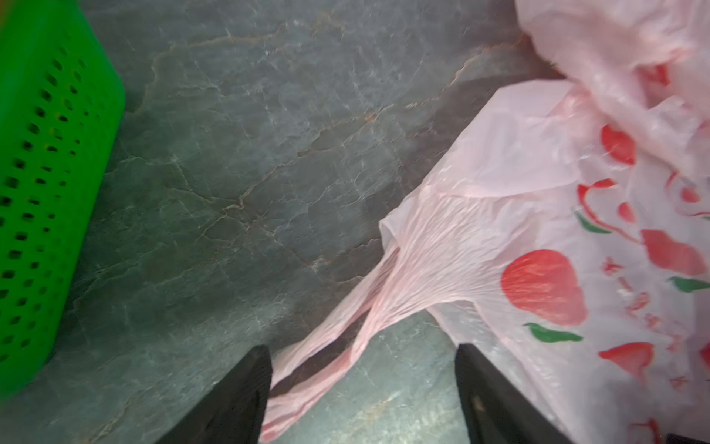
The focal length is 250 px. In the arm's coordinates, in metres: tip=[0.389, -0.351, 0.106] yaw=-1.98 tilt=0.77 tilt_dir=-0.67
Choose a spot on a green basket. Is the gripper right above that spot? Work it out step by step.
Green basket: at (63, 102)
Where the gripper would land: (329, 329)
Gap right in the image ≈ -0.138 m
Gap up in the image ≈ 0.107 m
Image right, in the arm's axes = (cos(yaw), sin(yaw)) = (cos(-1.98), sin(-1.98)) = (-0.398, -0.917)
Image up, in the arm's axes = (-sin(yaw), cos(yaw)) = (0.917, -0.398)
Move = gap right × image right + gap up × image up = -0.138 × (-0.398, -0.917) + 0.107 × (0.917, -0.398) = (0.153, 0.084) m
Target = tip + move = (0.389, -0.351) + (0.153, 0.084) = (0.542, -0.267) m
Distance to move = √(0.153² + 0.084²) = 0.175 m
Lined up (within 0.02 m)? 0.175 ≥ 0.02, so no
